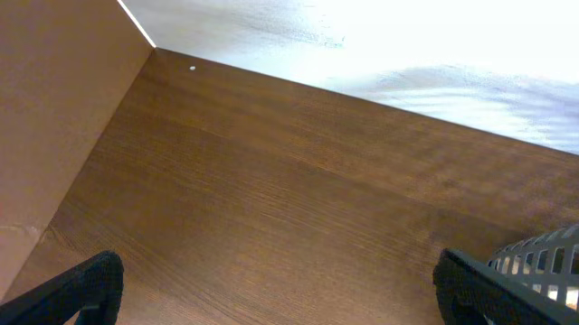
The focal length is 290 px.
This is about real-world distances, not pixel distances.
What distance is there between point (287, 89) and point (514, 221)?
0.43 meters

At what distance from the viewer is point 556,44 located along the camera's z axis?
311 mm

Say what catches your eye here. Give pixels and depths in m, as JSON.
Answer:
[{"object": "brown wall", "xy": [54, 118], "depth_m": 0.481}]

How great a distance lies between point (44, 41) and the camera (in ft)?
1.43

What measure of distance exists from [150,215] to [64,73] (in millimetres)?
272

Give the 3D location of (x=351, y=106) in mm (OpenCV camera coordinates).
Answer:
(110, -103, 535)

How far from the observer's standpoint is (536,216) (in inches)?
17.24

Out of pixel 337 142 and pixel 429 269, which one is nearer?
pixel 429 269

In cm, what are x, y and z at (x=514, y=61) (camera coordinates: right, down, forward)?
(26.7, -12.2, 34.8)

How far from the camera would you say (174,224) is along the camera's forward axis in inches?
19.64

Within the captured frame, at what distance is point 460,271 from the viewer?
0.08 metres

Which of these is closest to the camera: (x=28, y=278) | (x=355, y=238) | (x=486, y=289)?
(x=486, y=289)

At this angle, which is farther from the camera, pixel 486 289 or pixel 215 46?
pixel 215 46

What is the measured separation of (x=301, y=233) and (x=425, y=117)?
11.54 inches

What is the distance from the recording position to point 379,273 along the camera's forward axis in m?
0.44

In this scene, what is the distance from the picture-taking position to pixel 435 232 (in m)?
0.45

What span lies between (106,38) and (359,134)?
0.49 meters

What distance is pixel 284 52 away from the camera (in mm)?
500
